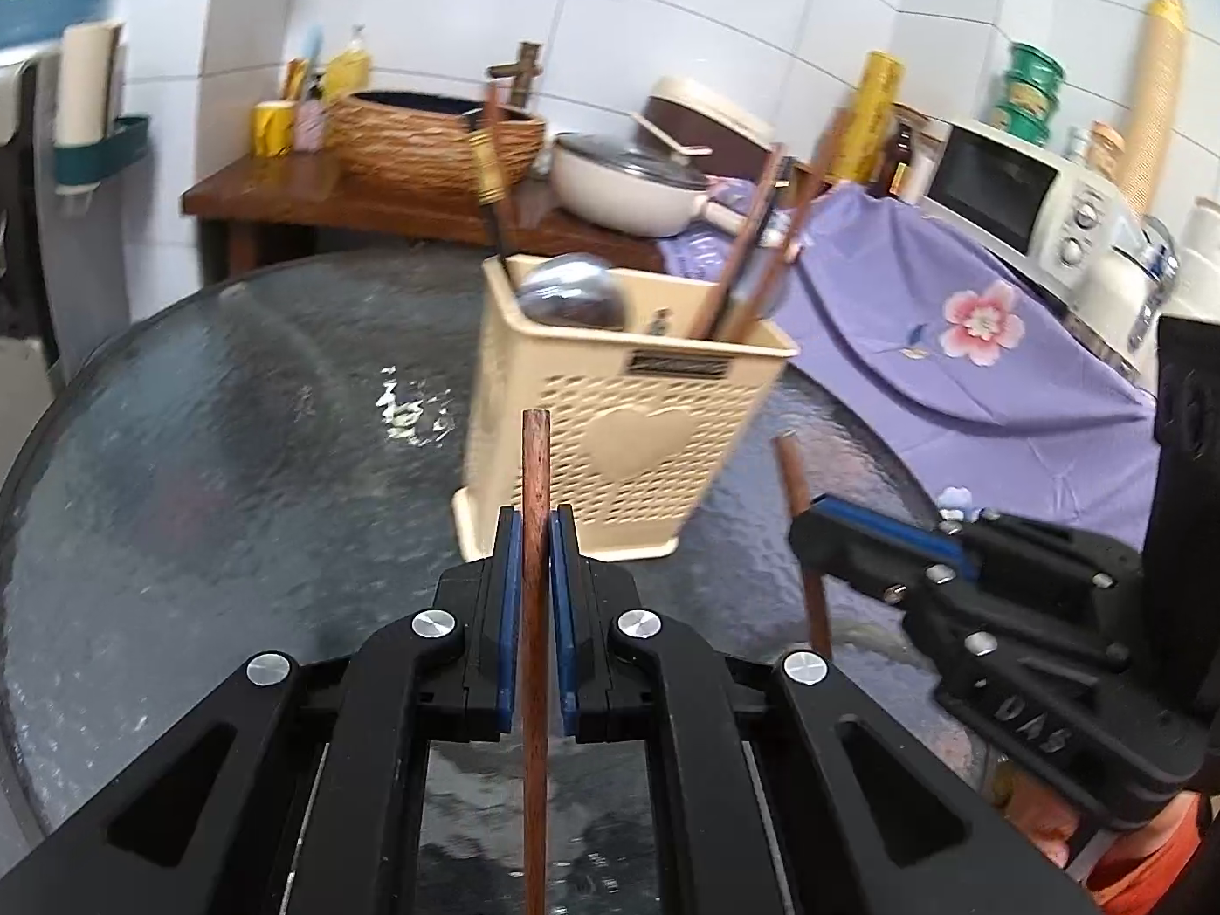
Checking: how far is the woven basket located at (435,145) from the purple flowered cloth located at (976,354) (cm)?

91 cm

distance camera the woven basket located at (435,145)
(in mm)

728 mm

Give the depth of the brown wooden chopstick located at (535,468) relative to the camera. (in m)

0.13 m

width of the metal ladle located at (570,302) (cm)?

3 cm

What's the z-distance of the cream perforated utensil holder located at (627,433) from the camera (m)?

0.24 m

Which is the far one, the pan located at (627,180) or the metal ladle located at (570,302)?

The pan

